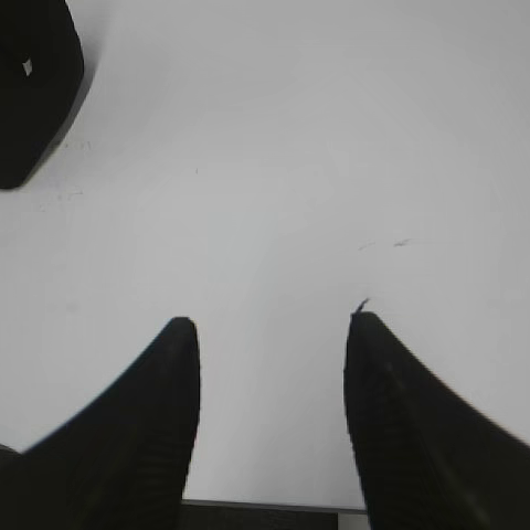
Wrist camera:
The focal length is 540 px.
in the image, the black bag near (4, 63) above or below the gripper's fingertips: above
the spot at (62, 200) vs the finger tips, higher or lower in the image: higher
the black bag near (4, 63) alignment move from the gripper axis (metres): left by 0.19, up by 0.03
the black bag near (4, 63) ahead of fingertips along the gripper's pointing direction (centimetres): 32
